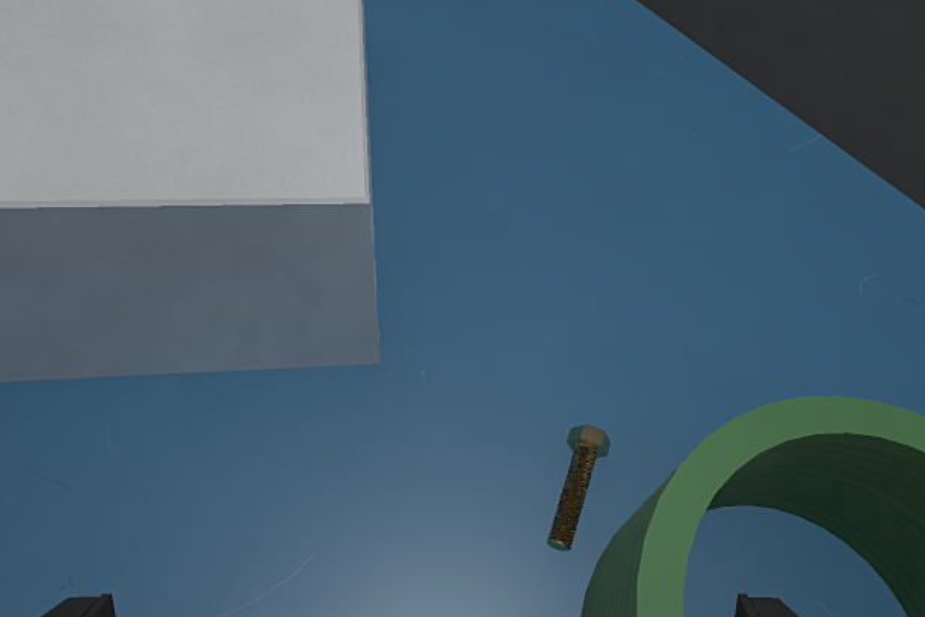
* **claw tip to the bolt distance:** 5.9 cm.
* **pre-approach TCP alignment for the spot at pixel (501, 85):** 1.5 cm to the right / 9.3 cm up.
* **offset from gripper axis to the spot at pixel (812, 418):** 7.5 cm to the right / 2.6 cm up.
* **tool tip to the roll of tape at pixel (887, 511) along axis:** 3.8 cm.
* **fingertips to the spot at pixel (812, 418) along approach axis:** 2.6 cm.
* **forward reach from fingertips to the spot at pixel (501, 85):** 15.8 cm.
